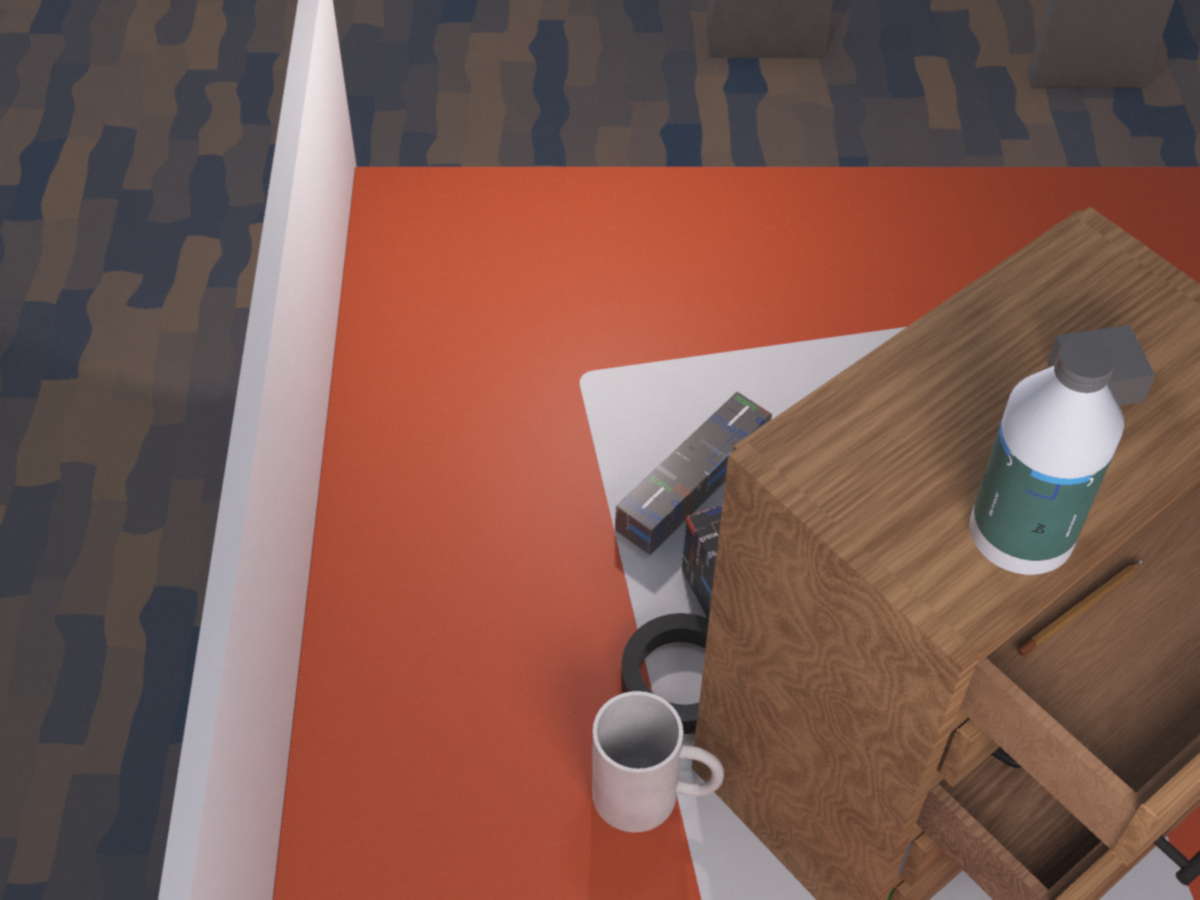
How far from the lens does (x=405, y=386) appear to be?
1.67 m

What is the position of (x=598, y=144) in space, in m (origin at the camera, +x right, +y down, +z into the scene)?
(-0.002, -0.508, 2.766)

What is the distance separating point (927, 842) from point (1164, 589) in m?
0.25

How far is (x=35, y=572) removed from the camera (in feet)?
7.37

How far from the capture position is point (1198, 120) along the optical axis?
2.82 metres

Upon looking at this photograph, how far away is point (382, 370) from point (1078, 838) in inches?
32.74

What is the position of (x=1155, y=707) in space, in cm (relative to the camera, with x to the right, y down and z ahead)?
(35.1, 16.3, 105.1)

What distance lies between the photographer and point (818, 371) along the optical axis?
5.530ft

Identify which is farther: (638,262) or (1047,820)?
(638,262)

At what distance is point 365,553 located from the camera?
1.55 metres

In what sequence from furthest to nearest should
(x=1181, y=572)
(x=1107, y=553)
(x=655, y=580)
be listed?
(x=655, y=580) → (x=1181, y=572) → (x=1107, y=553)

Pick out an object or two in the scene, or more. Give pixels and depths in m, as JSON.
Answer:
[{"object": "mug", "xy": [641, 745], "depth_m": 1.403}, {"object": "pencil", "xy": [1077, 609], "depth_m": 1.086}]

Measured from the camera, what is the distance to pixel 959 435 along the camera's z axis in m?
1.08

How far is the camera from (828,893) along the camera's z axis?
131.9 centimetres

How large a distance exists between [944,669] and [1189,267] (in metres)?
0.95

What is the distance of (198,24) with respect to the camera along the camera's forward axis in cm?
294.3

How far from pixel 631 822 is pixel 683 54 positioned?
1839mm
